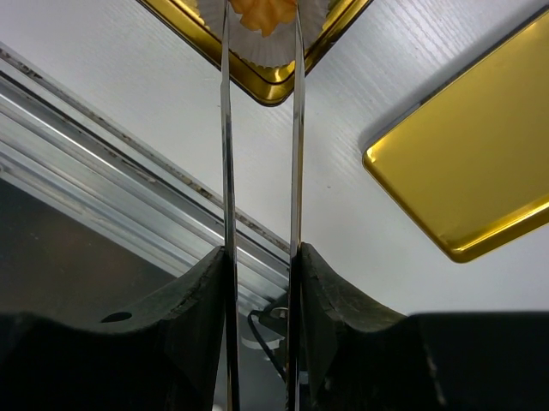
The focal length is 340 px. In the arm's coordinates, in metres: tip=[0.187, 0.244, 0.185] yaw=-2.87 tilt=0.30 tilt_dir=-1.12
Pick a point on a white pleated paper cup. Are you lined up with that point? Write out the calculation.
White pleated paper cup: at (273, 50)
Where the gripper would land: (280, 125)
Offset right in the image ≈ -0.003 m
Offset up in the image ≈ 0.063 m
Image right, in the arm's axes = (cos(yaw), sin(yaw)) = (cos(-2.87), sin(-2.87)) = (-0.963, -0.268)
Image up, in the arm's axes = (-sin(yaw), cos(yaw)) = (0.268, -0.963)
Move = offset right × image right + offset up × image up = -0.003 × (-0.963, -0.268) + 0.063 × (0.268, -0.963) = (0.020, -0.060) m
Target = tip + move = (0.187, 0.244) + (0.020, -0.060) = (0.207, 0.184) m
Length of the move = √(0.020² + (-0.060)²) = 0.063 m
Lined up (within 0.02 m)? 0.063 ≥ 0.02, so no
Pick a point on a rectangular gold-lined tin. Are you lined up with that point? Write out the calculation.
Rectangular gold-lined tin: at (464, 164)
Where the gripper would land: (280, 125)
Offset right in the image ≈ 0.161 m
Offset up in the image ≈ -0.033 m
Image right, in the arm's axes = (cos(yaw), sin(yaw)) = (cos(-2.87), sin(-2.87)) = (-0.963, -0.268)
Image up, in the arm's axes = (-sin(yaw), cos(yaw)) = (0.268, -0.963)
Move = offset right × image right + offset up × image up = 0.161 × (-0.963, -0.268) + (-0.033) × (0.268, -0.963) = (-0.164, -0.011) m
Target = tip + move = (0.187, 0.244) + (-0.164, -0.011) = (0.023, 0.233) m
Length of the move = √((-0.164)² + (-0.011)²) = 0.164 m
Lined up (within 0.02 m)? 0.164 ≥ 0.02, so no
